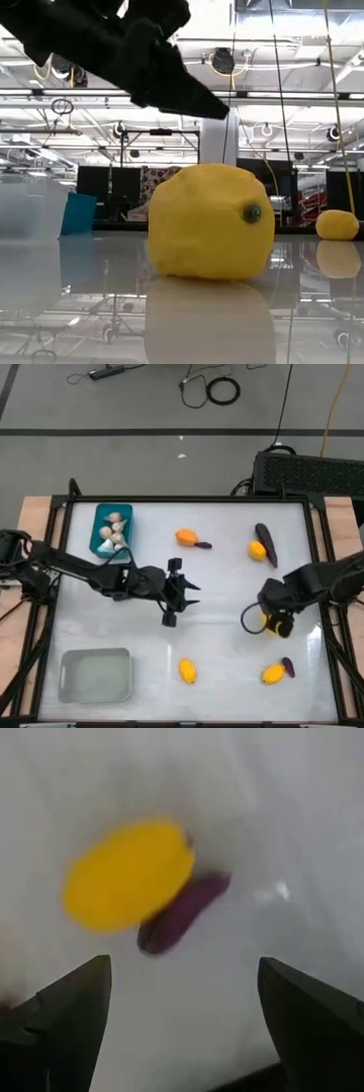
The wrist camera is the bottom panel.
Prompt: What forward advance puts the fingertips level with the small eggplant at (182, 912)? I need it in mm. Number only.
Response: 58

